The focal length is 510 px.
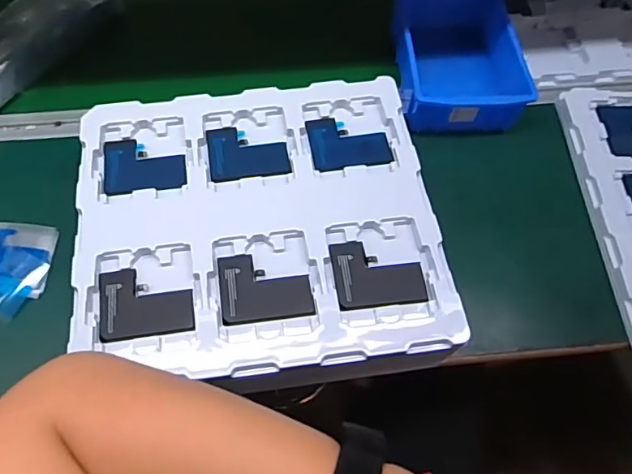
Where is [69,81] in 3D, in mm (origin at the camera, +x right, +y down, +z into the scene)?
(-315, -198, 626)

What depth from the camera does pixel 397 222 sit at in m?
0.465

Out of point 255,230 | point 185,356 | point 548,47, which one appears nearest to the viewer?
point 185,356

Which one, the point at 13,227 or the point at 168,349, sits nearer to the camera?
the point at 168,349

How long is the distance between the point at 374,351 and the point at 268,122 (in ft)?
0.801

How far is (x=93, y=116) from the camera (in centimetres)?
48.3

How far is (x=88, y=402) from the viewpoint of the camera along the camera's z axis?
0.246m

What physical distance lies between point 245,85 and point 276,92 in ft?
0.571

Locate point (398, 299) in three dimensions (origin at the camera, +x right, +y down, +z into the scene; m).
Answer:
(0.067, 0.052, 0.437)

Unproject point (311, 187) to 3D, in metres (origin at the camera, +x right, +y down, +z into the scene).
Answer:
(-0.006, -0.047, 0.472)

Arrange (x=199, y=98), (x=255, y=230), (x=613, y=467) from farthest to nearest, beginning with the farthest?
1. (x=613, y=467)
2. (x=199, y=98)
3. (x=255, y=230)

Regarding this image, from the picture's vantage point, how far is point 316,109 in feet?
1.689

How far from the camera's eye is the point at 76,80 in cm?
62.9

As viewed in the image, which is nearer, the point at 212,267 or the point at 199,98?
the point at 212,267

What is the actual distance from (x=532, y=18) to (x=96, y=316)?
66.2 cm

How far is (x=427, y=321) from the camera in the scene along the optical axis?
428 millimetres

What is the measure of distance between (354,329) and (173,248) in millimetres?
169

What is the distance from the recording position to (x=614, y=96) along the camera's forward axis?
637mm

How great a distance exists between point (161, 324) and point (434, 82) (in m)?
0.434

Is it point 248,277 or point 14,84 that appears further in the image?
point 14,84

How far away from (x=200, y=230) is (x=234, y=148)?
96mm

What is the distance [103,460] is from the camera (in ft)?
0.770

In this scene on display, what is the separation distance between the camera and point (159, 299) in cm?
42.4
